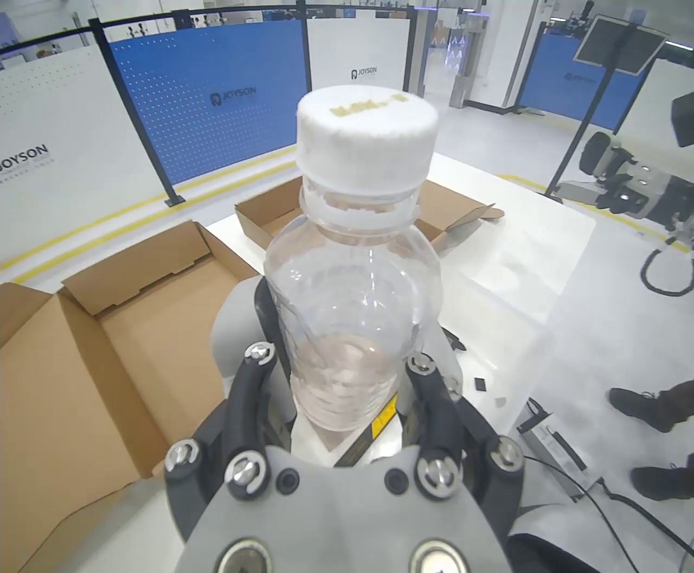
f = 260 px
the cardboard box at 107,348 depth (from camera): 34.1 cm
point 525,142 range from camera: 283.3 cm
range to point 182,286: 42.9 cm
